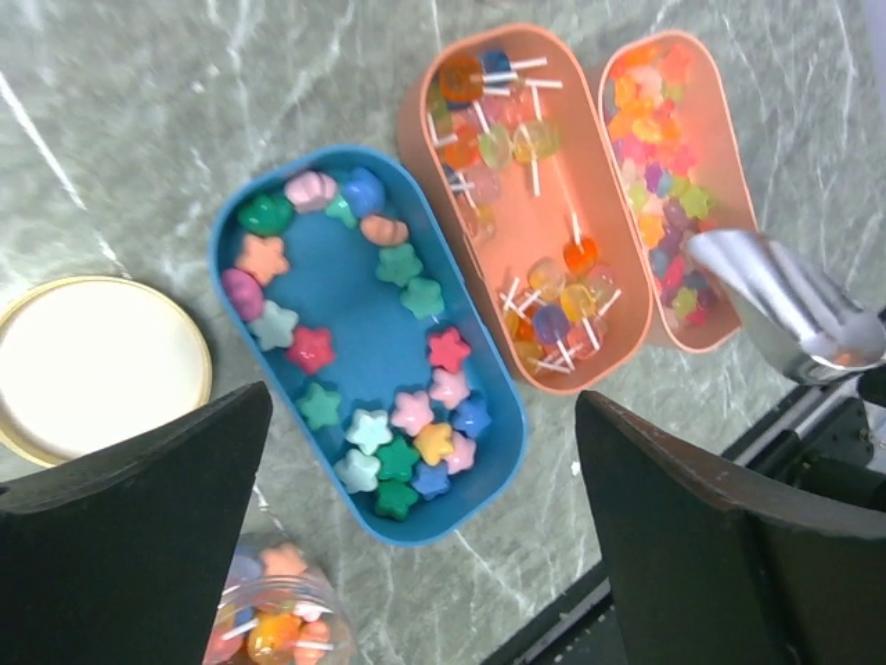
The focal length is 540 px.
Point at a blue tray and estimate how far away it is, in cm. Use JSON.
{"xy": [334, 290], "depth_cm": 27.5}
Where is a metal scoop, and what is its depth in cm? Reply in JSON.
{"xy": [810, 331], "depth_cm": 26.8}
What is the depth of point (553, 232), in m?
0.33
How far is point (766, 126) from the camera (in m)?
0.41
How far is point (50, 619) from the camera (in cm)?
6.9
